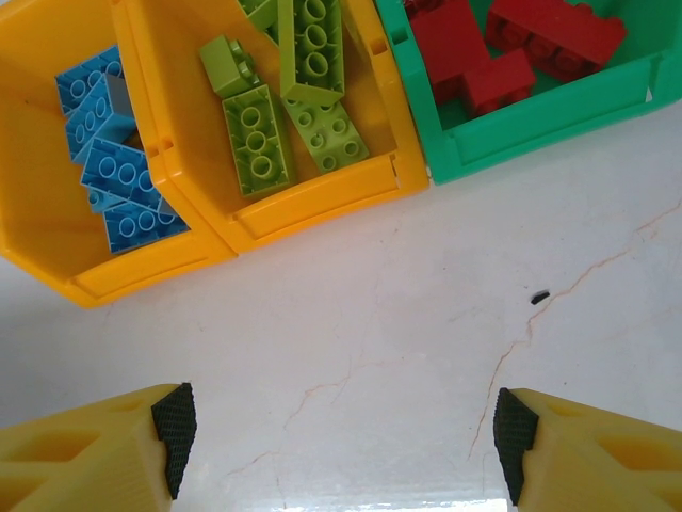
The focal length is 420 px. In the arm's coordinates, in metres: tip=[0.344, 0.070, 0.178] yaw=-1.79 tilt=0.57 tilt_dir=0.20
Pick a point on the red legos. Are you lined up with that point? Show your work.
Red legos: at (470, 54)
Going straight down, the gripper lands at: (411, 326)
Error right in the image ≈ 0.034 m
Error up in the image ≈ 0.143 m
Image right, in the arm's axes = (cos(yaw), sin(yaw)) = (cos(-1.79), sin(-1.79)) = (-0.217, -0.976)
Image up, in the arm's axes = (-sin(yaw), cos(yaw)) = (0.976, -0.217)
Move = error right × image right + error up × image up = 0.034 × (-0.217, -0.976) + 0.143 × (0.976, -0.217) = (0.132, -0.064) m
Goal = tip + move = (0.344, 0.070) + (0.132, -0.064) = (0.476, 0.006) m
Distance to move = √(0.132² + (-0.064)²) = 0.147 m
Lined up (within 0.02 m)? 0.147 ≥ 0.02, so no
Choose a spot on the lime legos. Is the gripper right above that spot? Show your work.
Lime legos: at (256, 139)
Going straight down, the gripper lands at: (411, 326)
Error right in the image ≈ -0.092 m
Error up in the image ≈ 0.114 m
Image right, in the arm's axes = (cos(yaw), sin(yaw)) = (cos(-1.79), sin(-1.79)) = (-0.217, -0.976)
Image up, in the arm's axes = (-sin(yaw), cos(yaw)) = (0.976, -0.217)
Move = error right × image right + error up × image up = -0.092 × (-0.217, -0.976) + 0.114 × (0.976, -0.217) = (0.131, 0.065) m
Goal = tip + move = (0.344, 0.070) + (0.131, 0.065) = (0.475, 0.135) m
Distance to move = √(0.131² + 0.065²) = 0.146 m
Lined up (within 0.02 m)? 0.146 ≥ 0.02, so no
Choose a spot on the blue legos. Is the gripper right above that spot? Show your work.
Blue legos: at (117, 180)
Going straight down, the gripper lands at: (411, 326)
Error right in the image ≈ -0.176 m
Error up in the image ≈ 0.088 m
Image right, in the arm's axes = (cos(yaw), sin(yaw)) = (cos(-1.79), sin(-1.79)) = (-0.217, -0.976)
Image up, in the arm's axes = (-sin(yaw), cos(yaw)) = (0.976, -0.217)
Move = error right × image right + error up × image up = -0.176 × (-0.217, -0.976) + 0.088 × (0.976, -0.217) = (0.124, 0.153) m
Goal = tip + move = (0.344, 0.070) + (0.124, 0.153) = (0.468, 0.223) m
Distance to move = √(0.124² + 0.153²) = 0.197 m
Lined up (within 0.02 m)? 0.197 ≥ 0.02, so no
